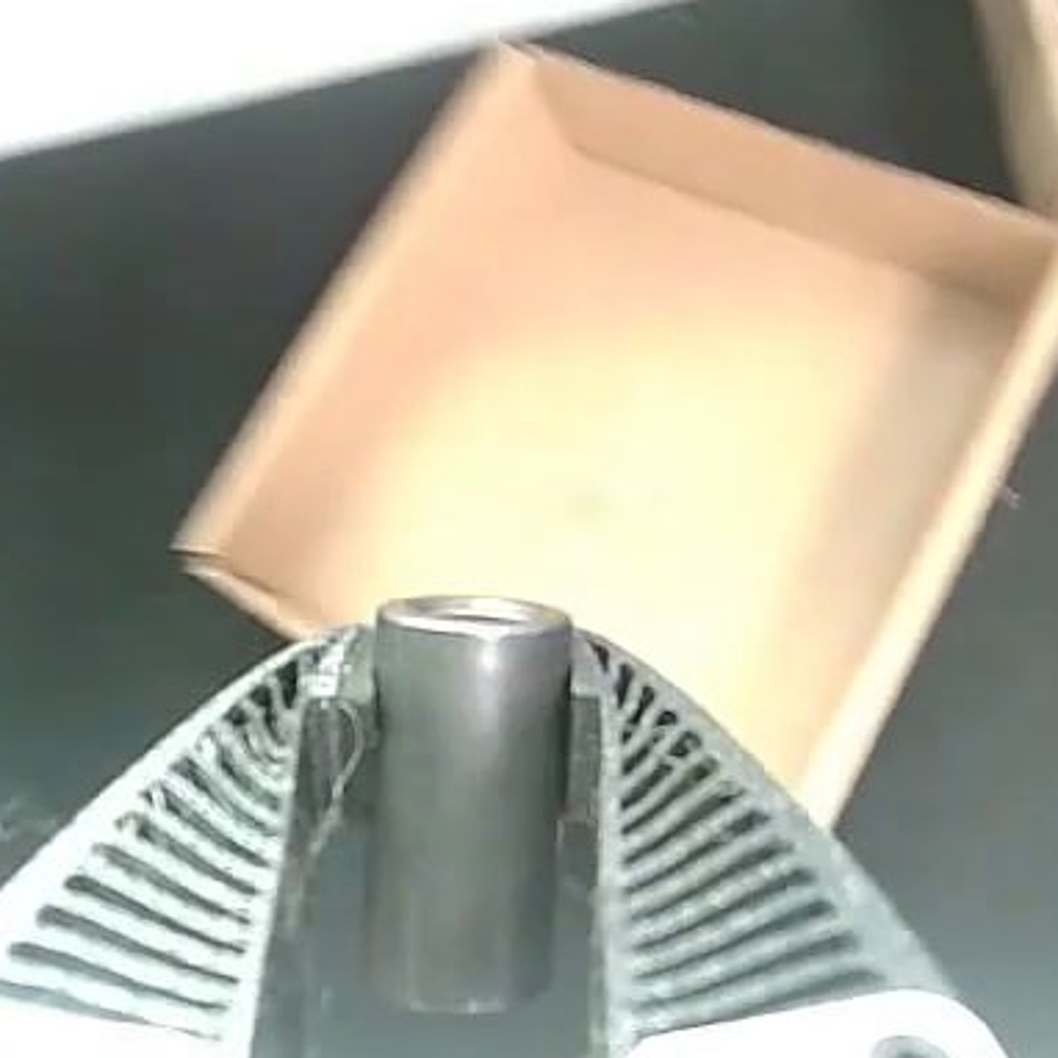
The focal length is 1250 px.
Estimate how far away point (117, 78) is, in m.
0.400
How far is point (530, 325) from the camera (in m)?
0.337
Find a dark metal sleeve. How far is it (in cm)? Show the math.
Position in the image: (463, 804)
Opposite edges: (378, 805), (566, 805)
Size in pixels = 566 - 378 = 188 px
Actual size ~ 1.9 cm
Distance from the camera = focal length * actual size / size in pixels = 1250 * 1.9 / 188 = 12.6 cm
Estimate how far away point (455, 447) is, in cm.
33.3
